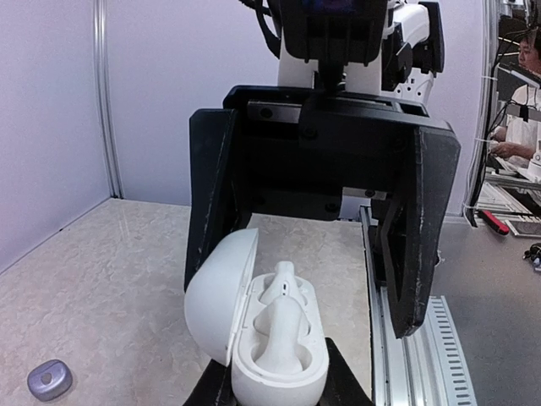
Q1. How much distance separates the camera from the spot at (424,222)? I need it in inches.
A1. about 3.7 in

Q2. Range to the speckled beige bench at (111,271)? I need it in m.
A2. about 0.486 m

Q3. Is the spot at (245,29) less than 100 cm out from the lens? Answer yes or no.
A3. yes

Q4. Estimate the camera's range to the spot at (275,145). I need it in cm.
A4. about 14.0 cm

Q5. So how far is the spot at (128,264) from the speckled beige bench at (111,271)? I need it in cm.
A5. about 3.8 cm

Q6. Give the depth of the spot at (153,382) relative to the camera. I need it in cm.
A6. about 29.0 cm

